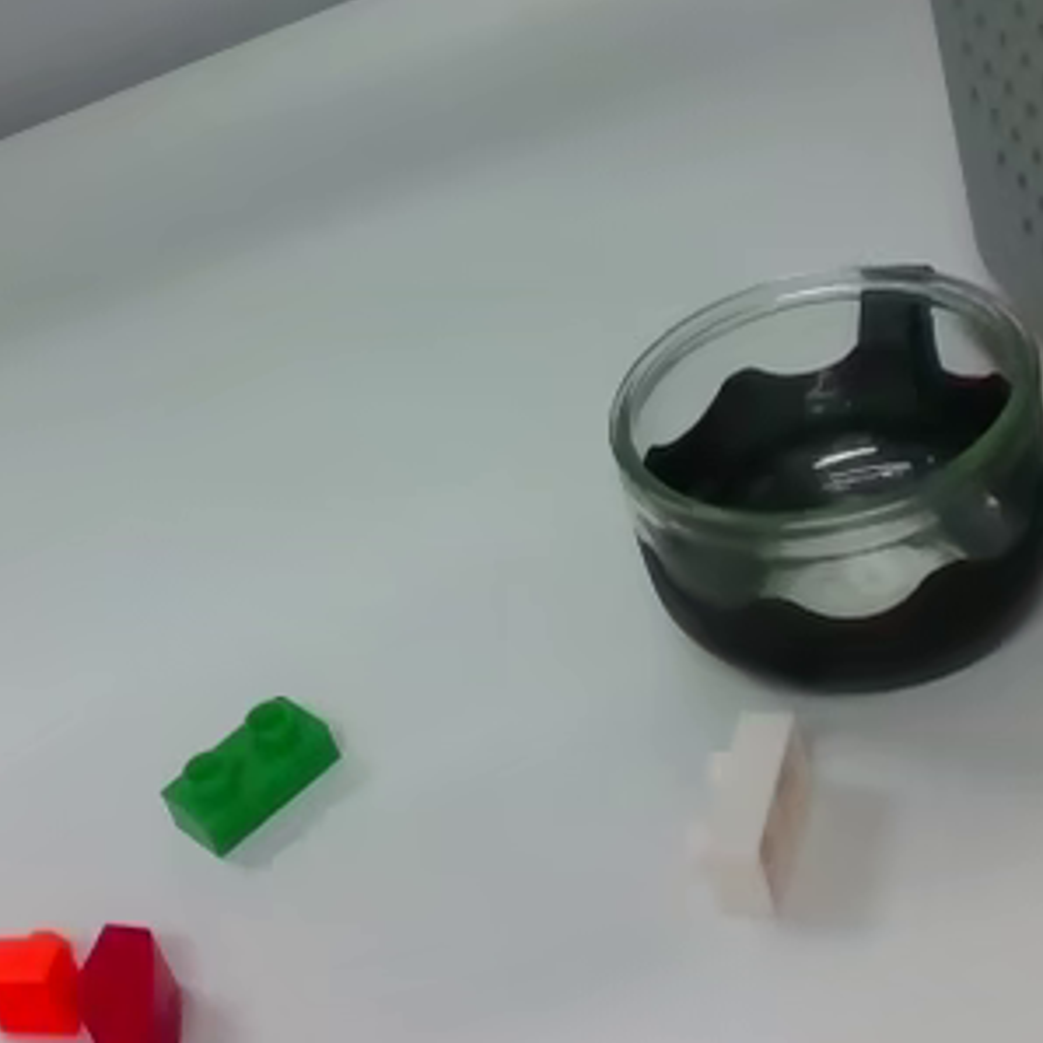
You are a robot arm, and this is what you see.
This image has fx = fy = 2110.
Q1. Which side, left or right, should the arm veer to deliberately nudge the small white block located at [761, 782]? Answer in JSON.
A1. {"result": "right"}

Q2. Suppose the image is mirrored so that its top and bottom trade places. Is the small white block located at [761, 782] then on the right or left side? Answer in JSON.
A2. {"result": "right"}

